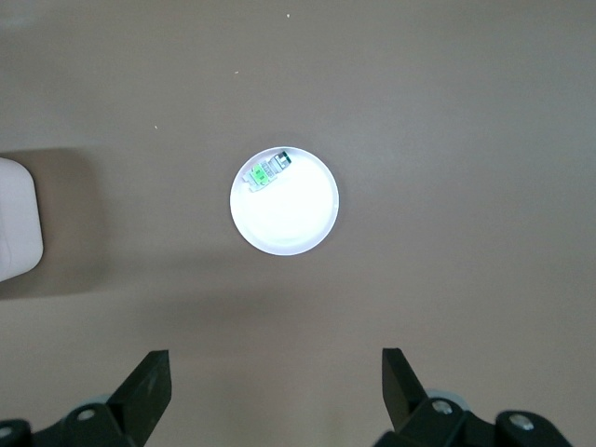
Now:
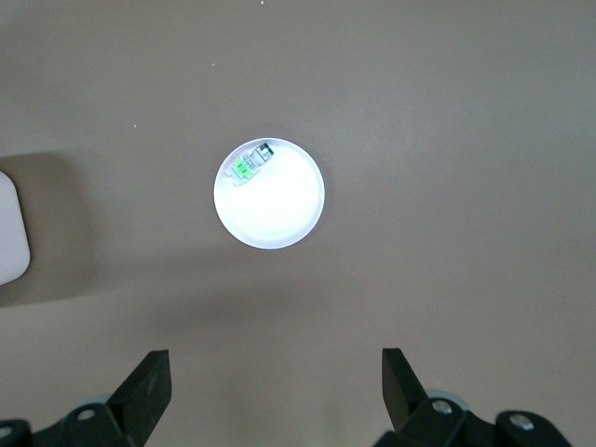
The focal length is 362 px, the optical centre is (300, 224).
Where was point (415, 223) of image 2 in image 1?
[425, 237]
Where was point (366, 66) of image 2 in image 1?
[385, 83]
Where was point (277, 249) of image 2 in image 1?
[290, 255]
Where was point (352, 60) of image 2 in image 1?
[372, 77]
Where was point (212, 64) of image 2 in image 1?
[236, 72]
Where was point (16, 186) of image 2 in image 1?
[34, 180]
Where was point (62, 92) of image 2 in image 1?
[87, 91]
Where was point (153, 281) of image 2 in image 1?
[164, 281]
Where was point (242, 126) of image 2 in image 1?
[262, 133]
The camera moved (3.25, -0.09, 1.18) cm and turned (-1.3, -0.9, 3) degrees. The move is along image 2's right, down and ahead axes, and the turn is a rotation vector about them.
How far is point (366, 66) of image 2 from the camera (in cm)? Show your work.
In image 1: (385, 83)
Lens distortion: small
Corrected for the turn = (385, 83) rotated by (1.3, 0.9, -3) degrees = (384, 68)
Disparity in x = 384 - 366 = 18 px
Pixels from centre = 384 - 300 = 84 px
Depth = (focal length × move right - pixels from centre × move ahead) / disparity = (362 × 3.25 - 84 × 1.18) / 18 = (1176.5 - 99.12) / 18 = 1077.38 / 18 = 59.9 cm
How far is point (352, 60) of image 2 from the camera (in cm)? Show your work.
In image 1: (372, 77)
Lens distortion: small
Corrected for the turn = (372, 77) rotated by (1.3, 0.9, -3) degrees = (371, 63)
Disparity in x = 371 - 352 = 19 px
Pixels from centre = 371 - 300 = 71 px
Depth = (focal length × move right - pixels from centre × move ahead) / disparity = (362 × 3.25 - 71 × 1.18) / 19 = (1176.5 - 83.78) / 19 = 1092.72 / 19 = 57.5 cm
